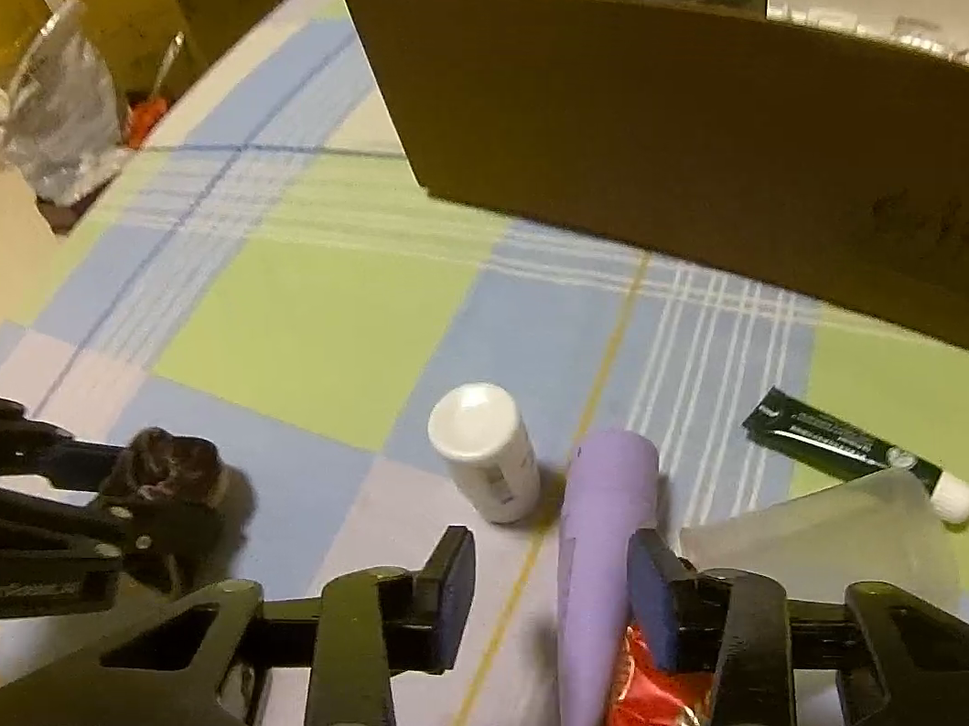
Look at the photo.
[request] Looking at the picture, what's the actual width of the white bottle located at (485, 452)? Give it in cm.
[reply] Side to side, the width of the white bottle located at (485, 452) is about 2.6 cm.
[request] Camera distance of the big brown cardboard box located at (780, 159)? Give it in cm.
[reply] Measured from the camera, the big brown cardboard box located at (780, 159) is 21.4 cm away.
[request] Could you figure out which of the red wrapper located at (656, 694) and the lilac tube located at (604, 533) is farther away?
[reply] Of the red wrapper located at (656, 694) and the lilac tube located at (604, 533), the more remote from the camera is the lilac tube.
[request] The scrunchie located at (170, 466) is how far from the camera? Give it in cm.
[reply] The camera is separated from the scrunchie located at (170, 466) by 22.0 cm.
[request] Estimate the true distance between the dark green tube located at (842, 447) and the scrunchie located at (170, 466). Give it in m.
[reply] The real-world distance between the dark green tube located at (842, 447) and the scrunchie located at (170, 466) is approximately 0.234 m.
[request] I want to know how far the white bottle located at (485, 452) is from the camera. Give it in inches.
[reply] The distance between the lens and the white bottle located at (485, 452) is 7.6 in.
